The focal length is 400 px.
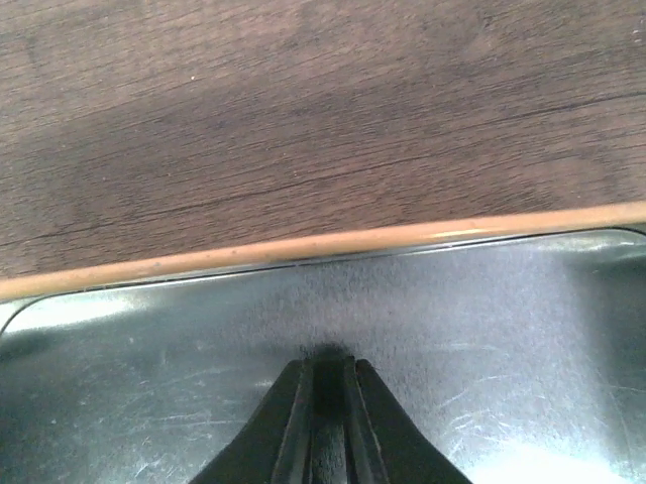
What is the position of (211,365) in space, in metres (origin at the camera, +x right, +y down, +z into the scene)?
(-0.028, 0.032, 0.101)

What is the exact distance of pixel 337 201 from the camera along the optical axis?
10.7 cm

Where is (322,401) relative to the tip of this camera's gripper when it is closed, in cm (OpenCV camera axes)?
(-0.1, 0.6, 0.3)

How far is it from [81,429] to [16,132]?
8.7 cm

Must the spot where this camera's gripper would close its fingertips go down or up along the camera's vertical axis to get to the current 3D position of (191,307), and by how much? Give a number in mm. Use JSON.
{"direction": "up", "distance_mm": 17}

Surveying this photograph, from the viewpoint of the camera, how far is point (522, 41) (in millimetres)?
107

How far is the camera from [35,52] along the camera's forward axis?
0.382 feet

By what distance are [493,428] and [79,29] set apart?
0.16 m

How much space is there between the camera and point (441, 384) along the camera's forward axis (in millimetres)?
98

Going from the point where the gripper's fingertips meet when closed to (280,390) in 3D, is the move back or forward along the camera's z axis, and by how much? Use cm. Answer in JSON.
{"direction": "back", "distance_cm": 2.2}

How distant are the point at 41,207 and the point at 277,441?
0.10 meters

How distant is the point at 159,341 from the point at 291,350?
0.04 meters

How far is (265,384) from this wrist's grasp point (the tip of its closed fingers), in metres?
0.02

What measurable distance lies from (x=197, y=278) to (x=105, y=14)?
0.09m

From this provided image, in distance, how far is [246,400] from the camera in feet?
0.33

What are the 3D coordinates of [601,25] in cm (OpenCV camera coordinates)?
(7.6, -5.9, 10.6)

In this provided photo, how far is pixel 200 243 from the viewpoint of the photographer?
10.8 centimetres

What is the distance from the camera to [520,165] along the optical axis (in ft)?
0.34

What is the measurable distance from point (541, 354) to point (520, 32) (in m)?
0.09

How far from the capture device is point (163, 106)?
0.11 m

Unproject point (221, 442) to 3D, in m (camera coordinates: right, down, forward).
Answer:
(-0.025, 0.051, 0.099)

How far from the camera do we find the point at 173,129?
112 mm
